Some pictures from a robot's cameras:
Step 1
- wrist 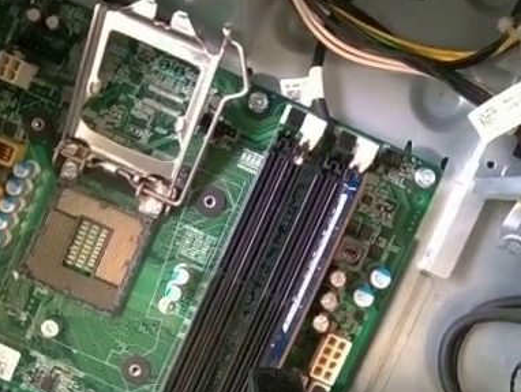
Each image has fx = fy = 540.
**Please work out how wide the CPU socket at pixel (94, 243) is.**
In reality, the CPU socket at pixel (94, 243) is 4.0 cm wide.

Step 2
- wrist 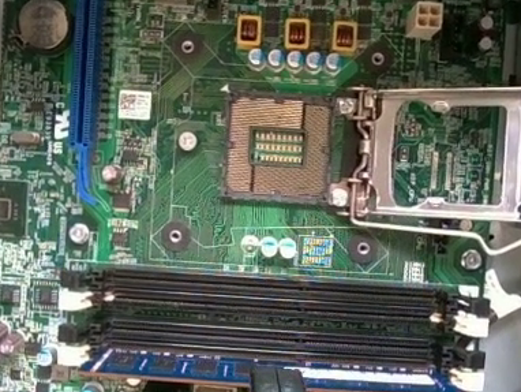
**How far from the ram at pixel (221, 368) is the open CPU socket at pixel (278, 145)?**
The 3D distance between the open CPU socket at pixel (278, 145) and the ram at pixel (221, 368) comes to 8.8 cm.

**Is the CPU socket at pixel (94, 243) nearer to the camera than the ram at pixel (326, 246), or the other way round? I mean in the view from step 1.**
Of the two, the ram at pixel (326, 246) and the CPU socket at pixel (94, 243), the one nearest the camera is the ram.

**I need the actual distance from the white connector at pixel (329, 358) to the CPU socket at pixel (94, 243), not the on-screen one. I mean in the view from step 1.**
The actual distance between the white connector at pixel (329, 358) and the CPU socket at pixel (94, 243) is close to 10.3 cm.

